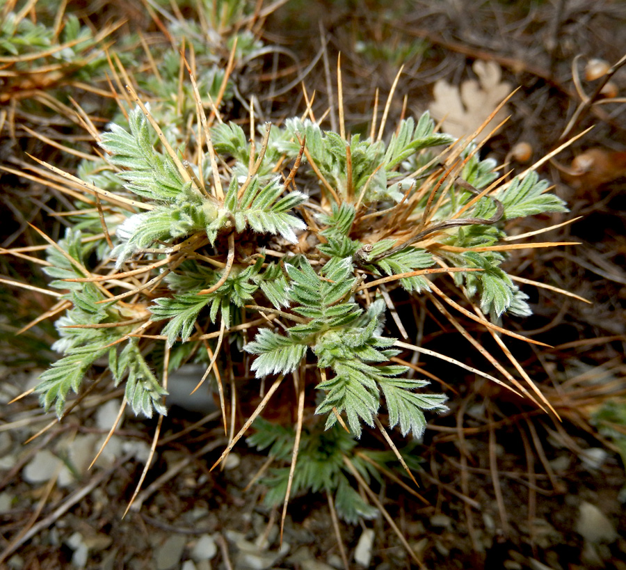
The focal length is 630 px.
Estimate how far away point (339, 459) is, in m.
0.228
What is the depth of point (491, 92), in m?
0.293
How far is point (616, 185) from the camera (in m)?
0.293
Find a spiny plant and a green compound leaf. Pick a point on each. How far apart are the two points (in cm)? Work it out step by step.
Spiny plant: at (282, 275), depth ≈ 18.1 cm
Green compound leaf: at (142, 160), depth ≈ 17.0 cm
Gap in the image plane ≈ 4.9 cm
Depth gap = 18.1 − 17.0 = 1.1 cm
Distance = √(gap in the image plane² + depth gap²) = √(4.9² + 1.1²) = 5.0 cm
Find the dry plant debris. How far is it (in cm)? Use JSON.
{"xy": [471, 101], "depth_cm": 29.2}
